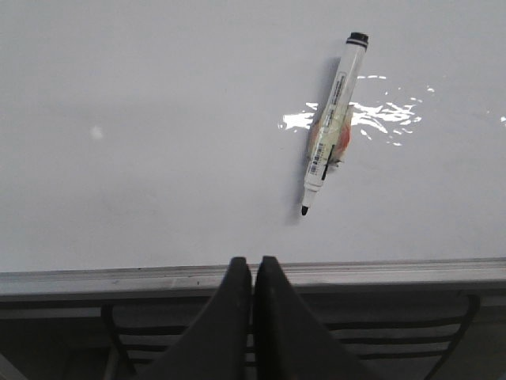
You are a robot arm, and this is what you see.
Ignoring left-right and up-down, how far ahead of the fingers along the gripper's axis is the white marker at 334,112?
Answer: The white marker at 334,112 is 177 mm ahead.
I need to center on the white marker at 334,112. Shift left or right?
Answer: Right!
